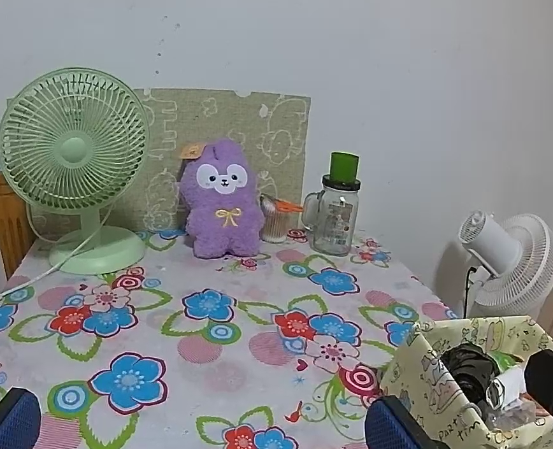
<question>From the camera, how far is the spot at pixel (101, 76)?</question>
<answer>0.460 m</answer>
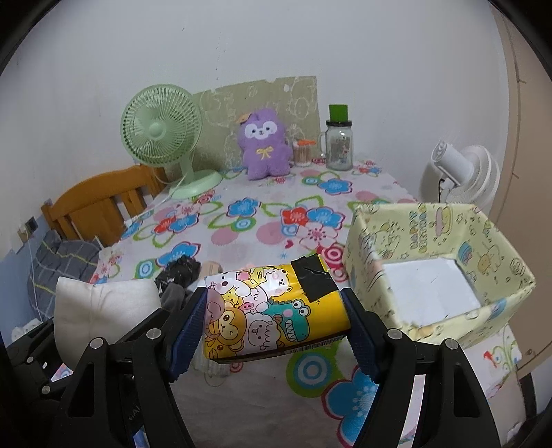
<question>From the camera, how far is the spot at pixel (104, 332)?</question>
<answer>0.095 m</answer>
